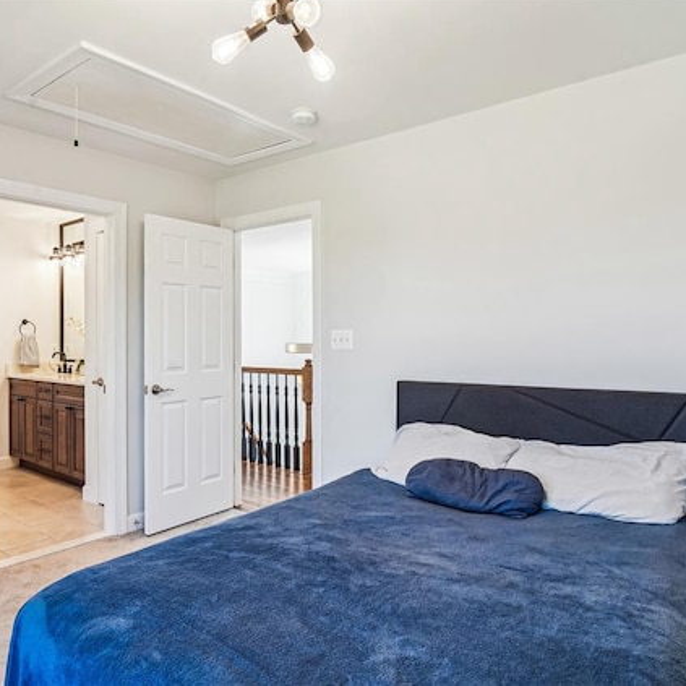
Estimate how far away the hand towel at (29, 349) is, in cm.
559.0
